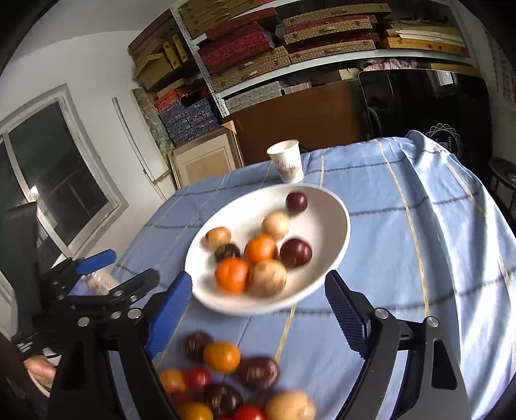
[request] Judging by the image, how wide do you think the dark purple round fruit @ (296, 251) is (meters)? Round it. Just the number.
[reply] 0.04
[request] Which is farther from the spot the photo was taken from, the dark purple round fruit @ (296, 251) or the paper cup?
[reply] paper cup
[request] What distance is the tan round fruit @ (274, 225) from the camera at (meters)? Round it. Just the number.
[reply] 0.30
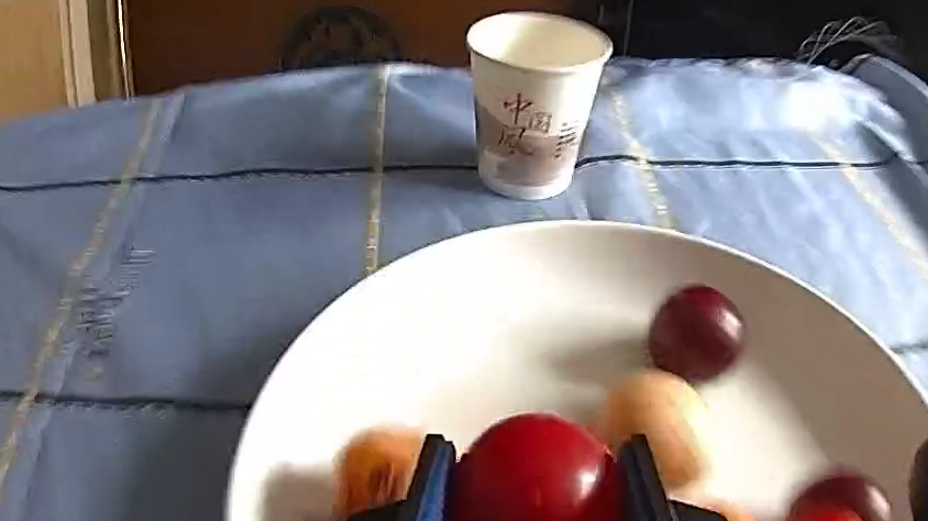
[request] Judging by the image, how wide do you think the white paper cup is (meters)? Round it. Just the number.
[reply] 0.06
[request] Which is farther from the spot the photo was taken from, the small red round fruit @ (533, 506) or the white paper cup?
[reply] white paper cup
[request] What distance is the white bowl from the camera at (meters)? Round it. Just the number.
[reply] 0.28
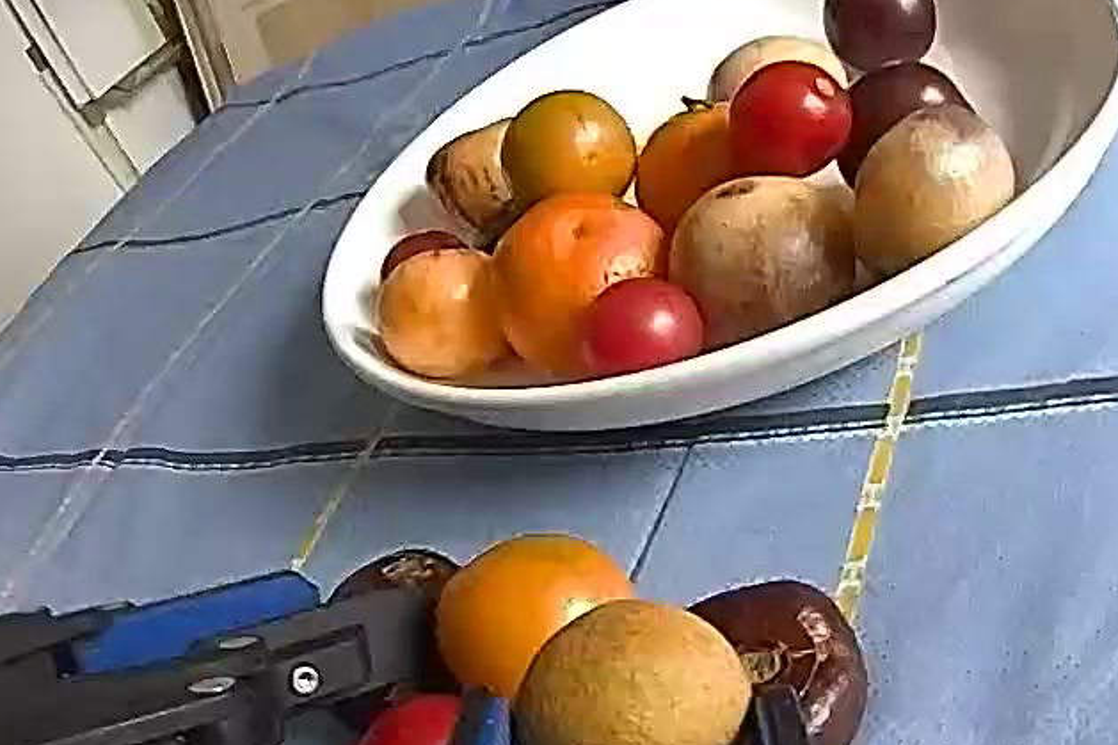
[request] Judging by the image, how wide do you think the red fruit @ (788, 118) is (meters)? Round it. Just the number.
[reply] 0.03
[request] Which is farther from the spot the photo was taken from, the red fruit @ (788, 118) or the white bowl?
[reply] white bowl
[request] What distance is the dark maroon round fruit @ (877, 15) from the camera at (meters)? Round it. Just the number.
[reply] 0.33
